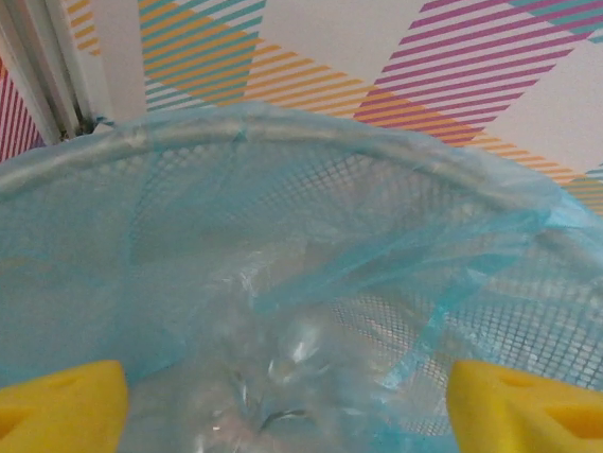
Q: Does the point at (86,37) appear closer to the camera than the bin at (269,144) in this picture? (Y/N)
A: N
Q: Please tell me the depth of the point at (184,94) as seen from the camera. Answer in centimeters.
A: 35.6cm
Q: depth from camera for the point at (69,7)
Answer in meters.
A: 0.302m
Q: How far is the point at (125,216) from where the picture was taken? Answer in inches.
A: 5.1in
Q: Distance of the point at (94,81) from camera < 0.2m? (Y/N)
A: N
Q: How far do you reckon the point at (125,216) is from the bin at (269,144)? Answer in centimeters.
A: 5.2cm
